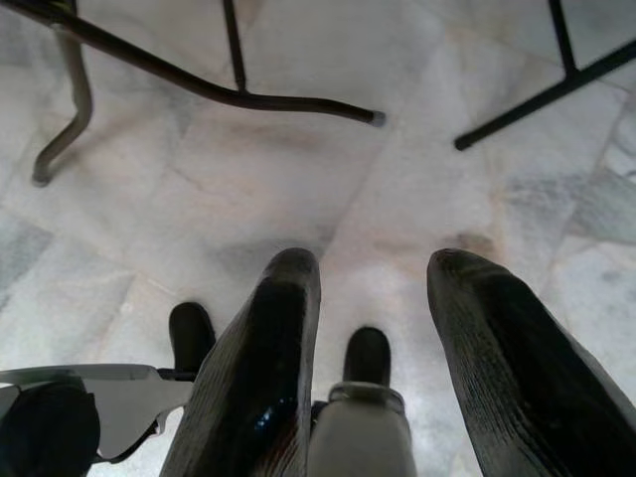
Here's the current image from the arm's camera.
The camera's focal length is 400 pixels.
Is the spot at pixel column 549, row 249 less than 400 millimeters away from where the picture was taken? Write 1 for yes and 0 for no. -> 0
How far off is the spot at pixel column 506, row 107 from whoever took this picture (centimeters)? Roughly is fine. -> The camera is 68 centimeters from the spot at pixel column 506, row 107.
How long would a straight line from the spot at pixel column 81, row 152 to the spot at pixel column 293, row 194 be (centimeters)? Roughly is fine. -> ~41 centimeters
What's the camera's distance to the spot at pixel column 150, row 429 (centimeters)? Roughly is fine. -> I'd estimate 42 centimeters.
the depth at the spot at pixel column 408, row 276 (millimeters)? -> That's 655 millimeters.
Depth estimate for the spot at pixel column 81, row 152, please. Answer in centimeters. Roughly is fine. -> Somewhere near 75 centimeters.
